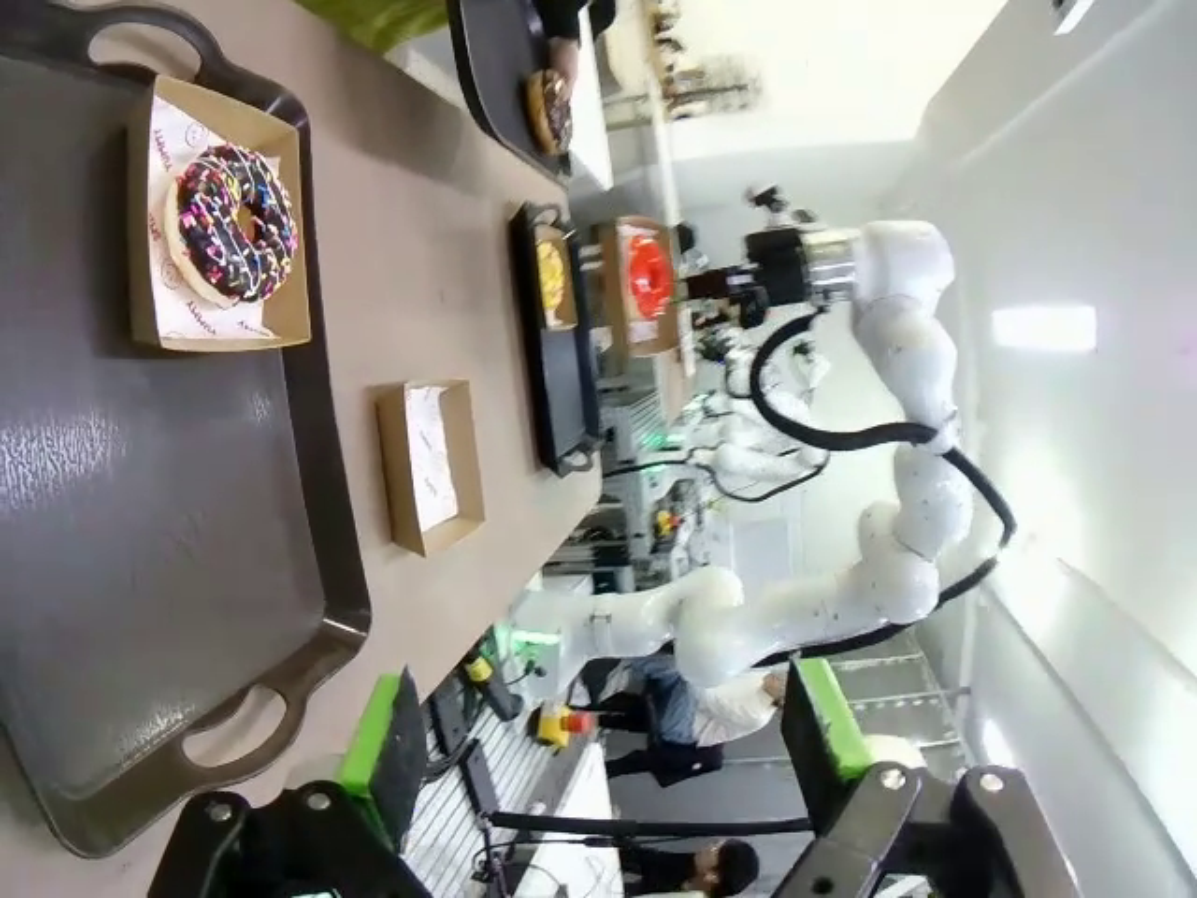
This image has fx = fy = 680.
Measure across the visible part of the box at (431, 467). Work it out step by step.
True size ≈ 15.0 cm
Opposite edges: (421, 382), (441, 549)
Size in pixels = √((441 − 421)² + (549 − 382)²) = 168 px
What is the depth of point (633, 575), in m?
2.85
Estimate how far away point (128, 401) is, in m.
0.28
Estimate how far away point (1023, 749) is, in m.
3.03
